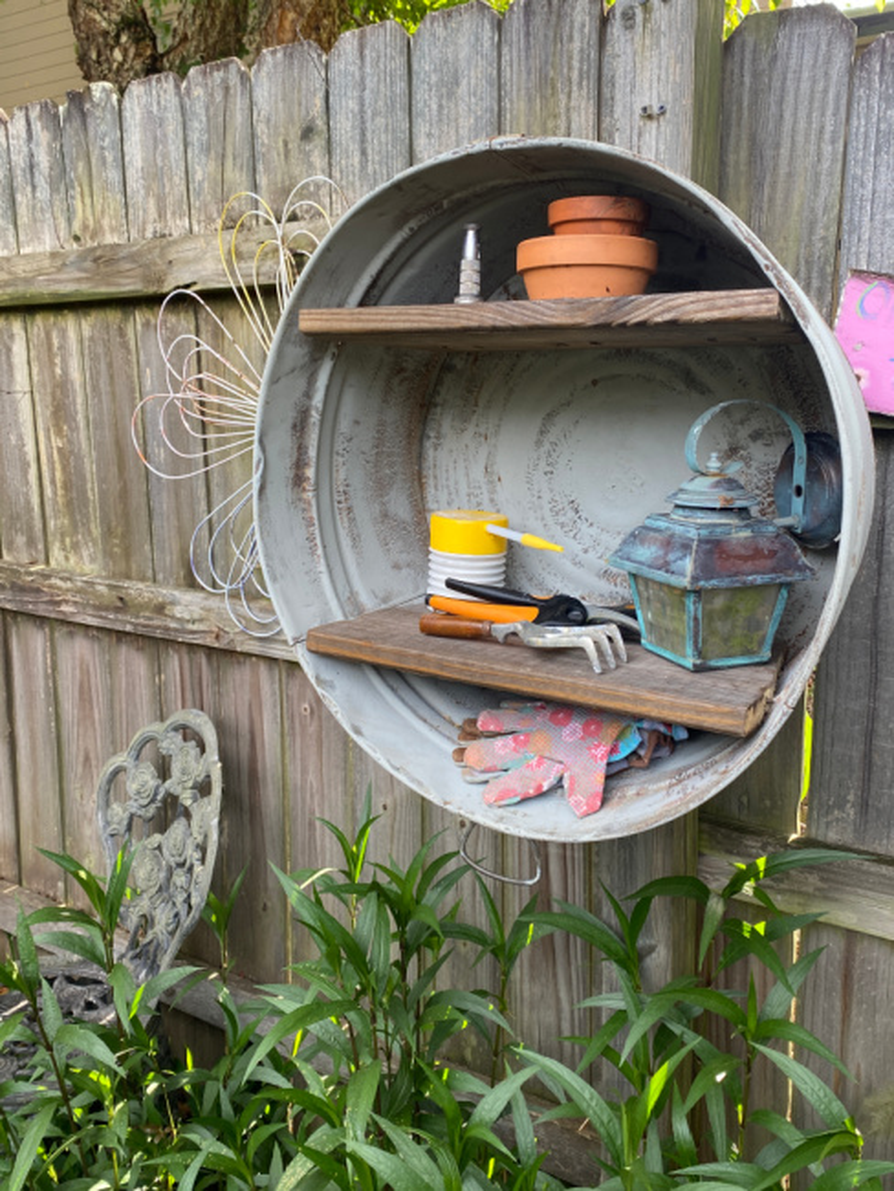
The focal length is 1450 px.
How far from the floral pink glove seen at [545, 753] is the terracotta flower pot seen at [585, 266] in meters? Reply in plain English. The terracotta flower pot seen at [585, 266] and the floral pink glove seen at [545, 753] are 0.48 metres apart.
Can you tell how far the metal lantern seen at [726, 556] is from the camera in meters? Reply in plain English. The metal lantern seen at [726, 556] lies at roughly 1.30 metres from the camera.
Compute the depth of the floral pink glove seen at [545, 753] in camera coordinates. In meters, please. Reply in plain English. The z-distance from the camera to the floral pink glove seen at [545, 753] is 1.45 metres.
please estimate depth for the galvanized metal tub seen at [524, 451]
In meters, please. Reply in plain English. The distance between the lens and the galvanized metal tub seen at [524, 451] is 1.58 metres.
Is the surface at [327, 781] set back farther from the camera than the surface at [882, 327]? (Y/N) Y
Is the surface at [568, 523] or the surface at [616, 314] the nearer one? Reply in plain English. Comparing the surface at [568, 523] and the surface at [616, 314], the smaller distance from the camera belongs to the surface at [616, 314].
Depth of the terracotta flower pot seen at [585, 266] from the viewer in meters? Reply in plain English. Looking through the camera, the terracotta flower pot seen at [585, 266] is about 1.33 metres away.
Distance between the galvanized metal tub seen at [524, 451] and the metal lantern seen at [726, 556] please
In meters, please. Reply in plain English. Going straight from the galvanized metal tub seen at [524, 451] to the metal lantern seen at [726, 556] covers 0.35 metres.
